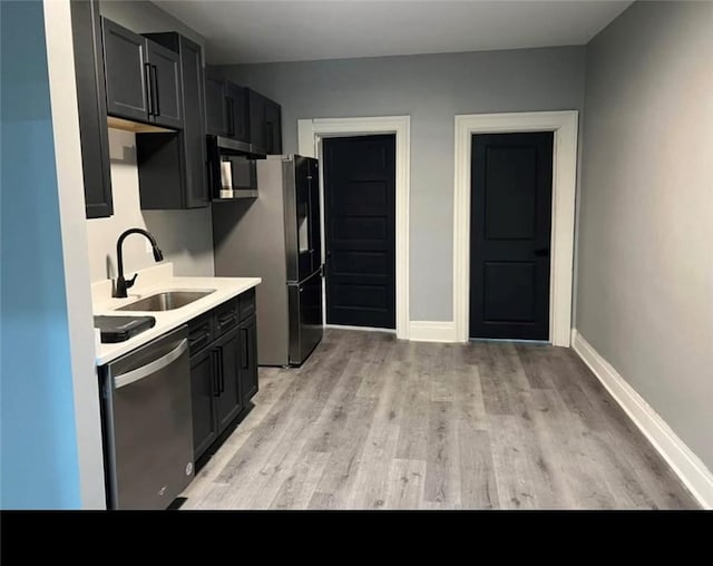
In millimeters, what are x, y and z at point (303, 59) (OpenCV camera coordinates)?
(-509, -2149, 5238)

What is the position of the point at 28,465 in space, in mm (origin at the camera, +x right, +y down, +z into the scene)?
(-1064, 591, 1766)

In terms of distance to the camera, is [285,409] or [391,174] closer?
[285,409]

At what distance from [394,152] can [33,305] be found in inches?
169

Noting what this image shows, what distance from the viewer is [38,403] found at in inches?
68.3

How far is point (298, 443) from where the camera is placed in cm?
321

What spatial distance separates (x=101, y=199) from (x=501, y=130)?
371 centimetres

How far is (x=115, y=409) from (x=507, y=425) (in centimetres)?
237

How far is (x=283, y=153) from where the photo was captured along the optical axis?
214 inches

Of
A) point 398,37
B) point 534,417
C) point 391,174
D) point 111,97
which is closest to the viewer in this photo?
point 111,97

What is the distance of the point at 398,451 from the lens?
3.09 metres

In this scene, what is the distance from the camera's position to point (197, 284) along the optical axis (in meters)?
3.57

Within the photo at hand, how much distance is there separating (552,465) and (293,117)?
397 cm

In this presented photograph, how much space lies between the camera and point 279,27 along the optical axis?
166 inches

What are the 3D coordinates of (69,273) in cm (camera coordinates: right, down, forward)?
(-88, -3, 167)

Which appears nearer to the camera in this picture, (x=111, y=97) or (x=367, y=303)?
(x=111, y=97)

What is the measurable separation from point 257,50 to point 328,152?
48.3 inches

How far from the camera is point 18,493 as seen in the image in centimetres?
178

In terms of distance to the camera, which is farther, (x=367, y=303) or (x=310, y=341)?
(x=367, y=303)

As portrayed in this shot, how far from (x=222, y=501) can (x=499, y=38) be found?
4.15m

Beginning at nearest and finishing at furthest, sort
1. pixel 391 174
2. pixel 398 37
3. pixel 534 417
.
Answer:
pixel 534 417, pixel 398 37, pixel 391 174

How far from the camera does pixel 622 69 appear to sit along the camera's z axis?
12.7ft

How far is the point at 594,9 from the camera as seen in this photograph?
3.91 metres
